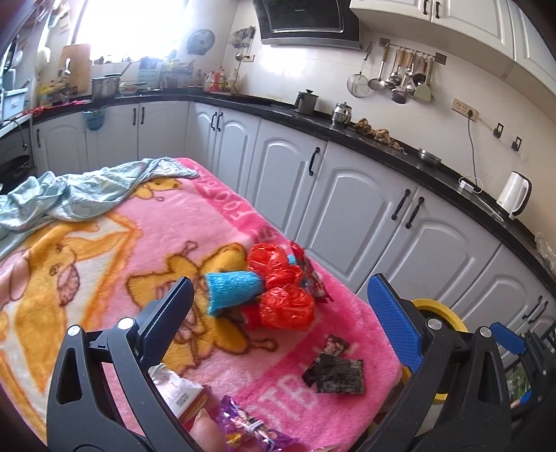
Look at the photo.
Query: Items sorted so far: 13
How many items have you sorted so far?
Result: I've sorted 13 items so far.
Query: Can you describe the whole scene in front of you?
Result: I'm looking at a kitchen with white cabinets and a dark countertop running around the walls, with utensils hanging above it. In front of me is a surface covered with a pink and orange floral cloth, and several small fabric items in red, blue, dark and purple lie on it. My black gripper is visible at the bottom of the view.
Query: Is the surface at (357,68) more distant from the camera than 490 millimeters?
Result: Yep
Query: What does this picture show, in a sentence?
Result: It shows small, colorful fabric items lying on a bright floral cloth in a kitchen, seen from above a black gripper.
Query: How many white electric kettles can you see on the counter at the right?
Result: Just one.
